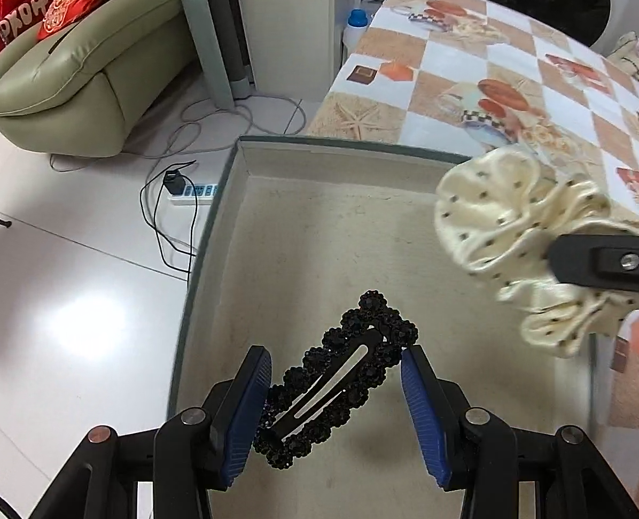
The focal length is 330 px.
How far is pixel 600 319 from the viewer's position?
0.088m

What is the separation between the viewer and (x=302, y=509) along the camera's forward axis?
0.129 m

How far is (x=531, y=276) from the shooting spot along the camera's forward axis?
0.106m

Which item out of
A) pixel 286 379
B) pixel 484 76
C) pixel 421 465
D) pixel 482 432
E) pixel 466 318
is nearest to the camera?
pixel 482 432

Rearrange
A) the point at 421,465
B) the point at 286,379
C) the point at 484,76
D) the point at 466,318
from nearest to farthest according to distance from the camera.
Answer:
the point at 286,379, the point at 421,465, the point at 466,318, the point at 484,76

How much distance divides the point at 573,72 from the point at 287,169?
0.384 m

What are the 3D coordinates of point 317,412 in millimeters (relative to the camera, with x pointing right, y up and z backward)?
(-1, -54, -109)

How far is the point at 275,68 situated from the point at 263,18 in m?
0.187

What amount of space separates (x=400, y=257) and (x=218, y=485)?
0.487 feet

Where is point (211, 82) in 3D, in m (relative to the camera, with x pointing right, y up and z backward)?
(-0.338, 0.549, -0.876)

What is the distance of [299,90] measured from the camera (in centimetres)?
97.0

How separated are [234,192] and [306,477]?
0.518ft

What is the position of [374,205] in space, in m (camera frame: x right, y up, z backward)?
(0.033, 0.033, -0.195)

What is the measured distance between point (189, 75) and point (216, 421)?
1.363m

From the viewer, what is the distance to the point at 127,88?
2.134ft

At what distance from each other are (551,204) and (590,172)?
0.622 ft

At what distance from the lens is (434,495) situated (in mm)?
129

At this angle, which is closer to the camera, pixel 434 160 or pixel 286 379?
pixel 286 379

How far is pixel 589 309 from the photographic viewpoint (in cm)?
8.8

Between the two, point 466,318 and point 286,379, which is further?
point 466,318

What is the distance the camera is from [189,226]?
83.1 centimetres

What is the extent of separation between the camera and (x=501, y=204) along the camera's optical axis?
0.389 feet

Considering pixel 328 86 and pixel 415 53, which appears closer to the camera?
pixel 415 53
